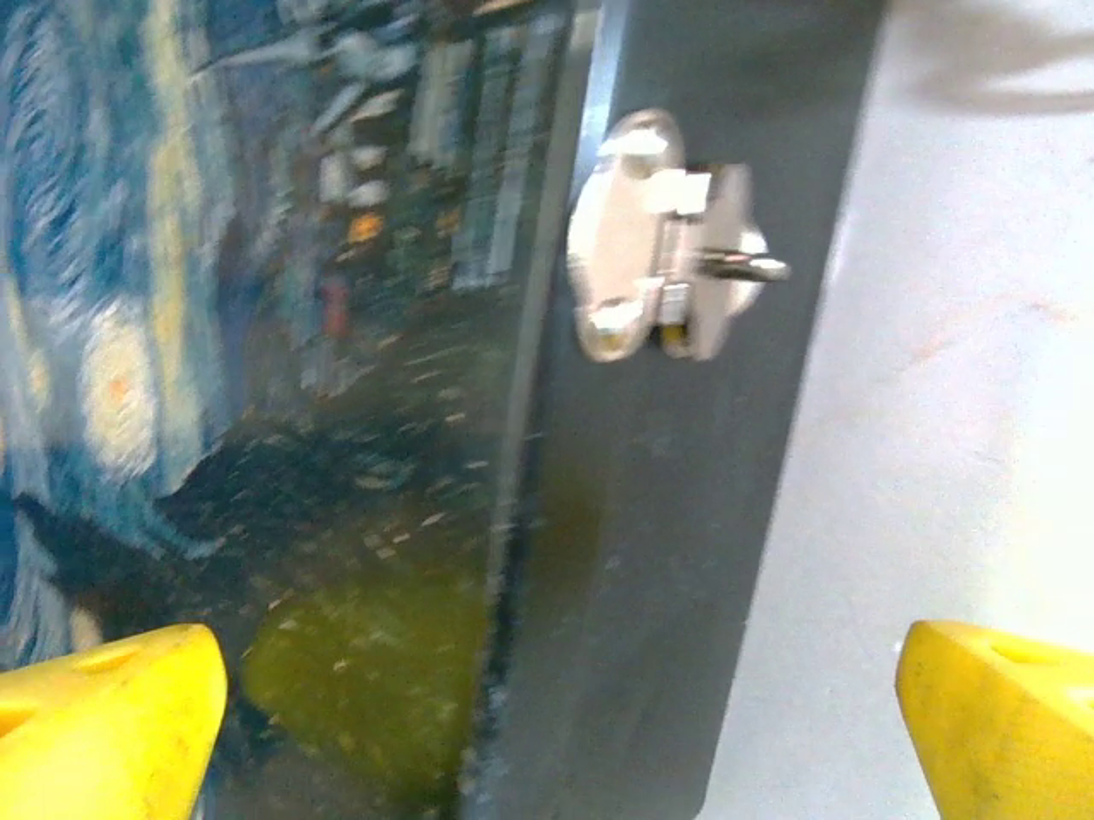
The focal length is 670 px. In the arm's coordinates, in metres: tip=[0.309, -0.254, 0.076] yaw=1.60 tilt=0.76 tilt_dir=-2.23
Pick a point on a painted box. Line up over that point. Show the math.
Painted box: at (257, 342)
Spot straight below the gripper: (559, 659)
Gap right in the picture: about -0.026 m
Gap up in the picture: about 0.044 m
Picture right, in the arm's axes = (cos(yaw), sin(yaw)) = (cos(1.60), sin(1.60)) = (-0.029, 1.000)
Picture up, in the arm's axes = (-sin(yaw), cos(yaw)) = (-1.000, -0.029)
Move = gap right * picture right + gap up * picture up = -0.026 * (-0.029, 1.000) + 0.044 * (-1.000, -0.029) = (-0.043, -0.027) m
Target = tip + move = (0.309, -0.254) + (-0.043, -0.027) = (0.266, -0.281) m
Length of the move = sqrt((-0.043)^2 + (-0.027)^2) = 0.051 m
Lined up before moving (within 0.02 m)? 0.051 >= 0.02, so no
